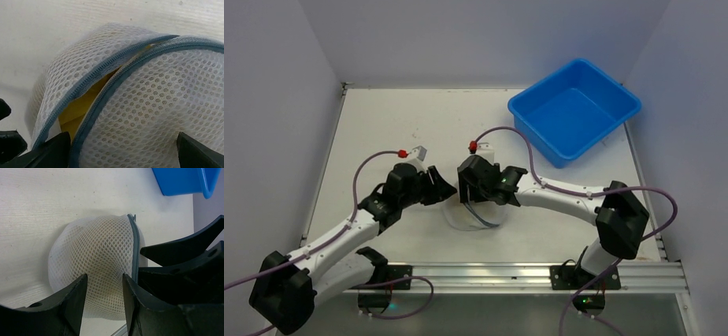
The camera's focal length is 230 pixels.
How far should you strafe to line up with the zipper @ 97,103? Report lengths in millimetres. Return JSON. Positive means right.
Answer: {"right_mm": -13}
